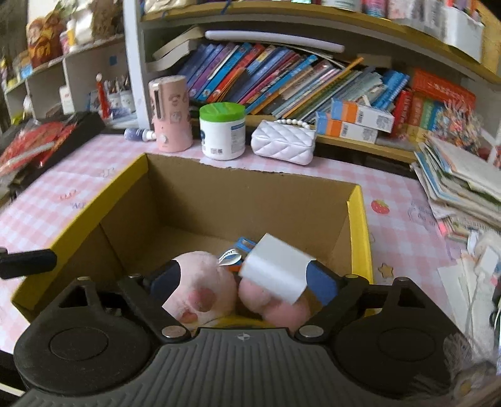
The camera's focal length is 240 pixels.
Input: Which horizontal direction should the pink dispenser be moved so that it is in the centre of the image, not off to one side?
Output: right
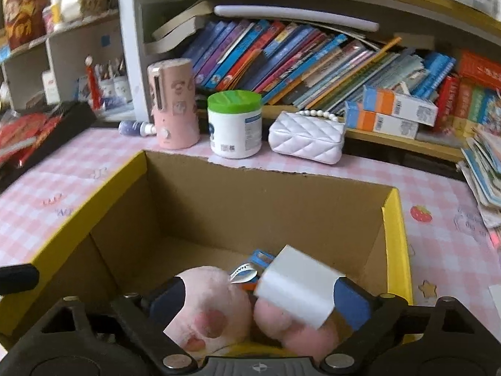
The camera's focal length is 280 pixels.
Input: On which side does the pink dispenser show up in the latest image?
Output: left
